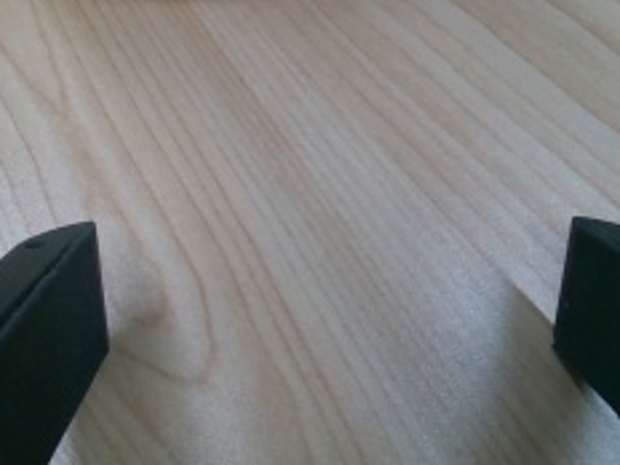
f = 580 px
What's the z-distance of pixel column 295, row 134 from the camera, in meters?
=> 0.123 meters
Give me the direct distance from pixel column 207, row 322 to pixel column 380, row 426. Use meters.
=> 0.035 meters
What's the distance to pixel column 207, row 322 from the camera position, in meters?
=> 0.104 meters
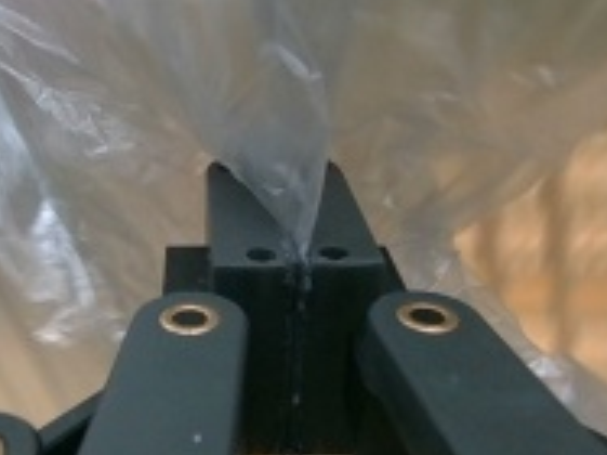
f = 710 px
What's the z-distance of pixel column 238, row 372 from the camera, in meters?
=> 0.069 meters
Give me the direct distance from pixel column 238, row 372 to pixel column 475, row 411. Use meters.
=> 0.022 meters
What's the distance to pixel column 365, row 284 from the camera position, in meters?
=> 0.089 meters
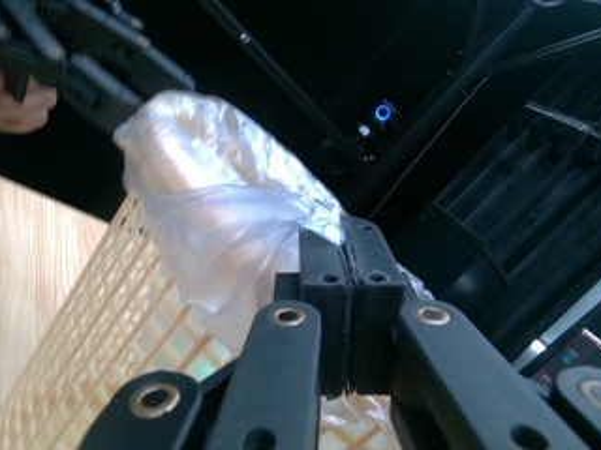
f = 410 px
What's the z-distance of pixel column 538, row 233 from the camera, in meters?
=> 2.140 meters
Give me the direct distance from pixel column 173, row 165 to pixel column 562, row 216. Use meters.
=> 2.413 meters
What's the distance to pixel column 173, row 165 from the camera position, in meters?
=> 0.158 meters
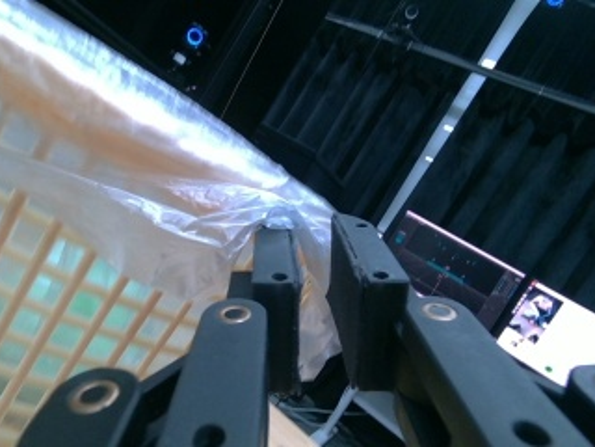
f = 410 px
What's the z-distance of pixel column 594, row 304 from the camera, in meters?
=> 1.910 meters
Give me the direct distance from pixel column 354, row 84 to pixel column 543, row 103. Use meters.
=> 1.012 meters
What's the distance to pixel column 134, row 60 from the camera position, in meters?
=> 1.336 meters
